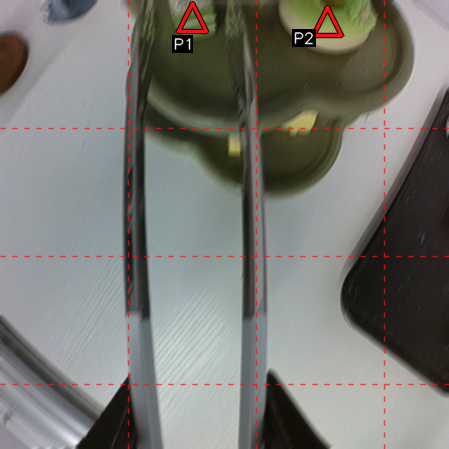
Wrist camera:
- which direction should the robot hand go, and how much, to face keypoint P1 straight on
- Correction is 0.5 cm left and 13.1 cm up.
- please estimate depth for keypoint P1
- 18.7 cm, roughly.
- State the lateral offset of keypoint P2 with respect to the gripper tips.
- 8.2 cm right, roughly.
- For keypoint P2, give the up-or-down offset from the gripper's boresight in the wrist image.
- A correction of 13.1 cm up.
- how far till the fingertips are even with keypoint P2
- 14.8 cm.
